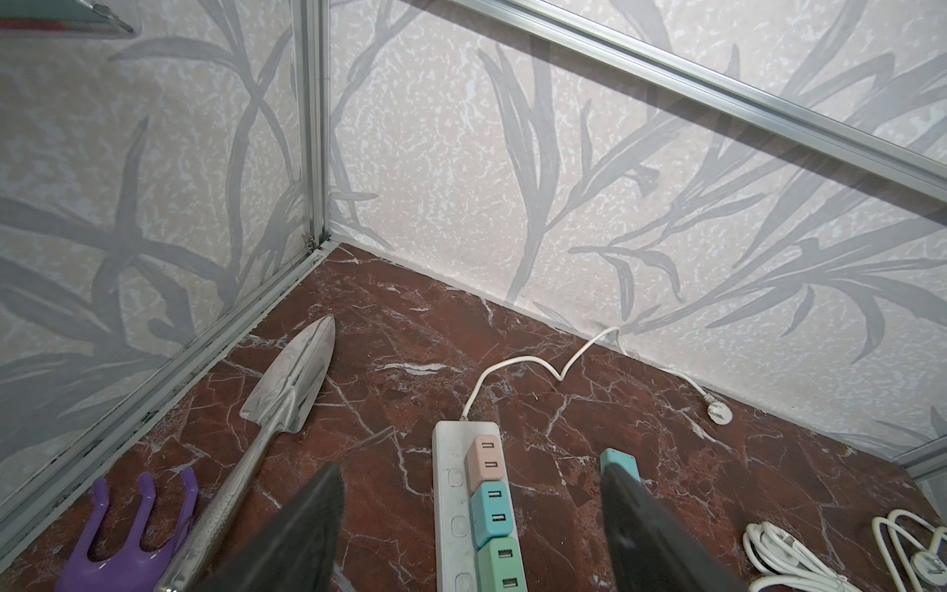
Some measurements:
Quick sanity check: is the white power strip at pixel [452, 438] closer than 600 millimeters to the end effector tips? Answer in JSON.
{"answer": true}

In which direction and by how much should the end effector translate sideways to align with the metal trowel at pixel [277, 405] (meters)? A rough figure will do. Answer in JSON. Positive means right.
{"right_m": -0.21}

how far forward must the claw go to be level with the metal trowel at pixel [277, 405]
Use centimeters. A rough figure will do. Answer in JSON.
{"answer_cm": 21}

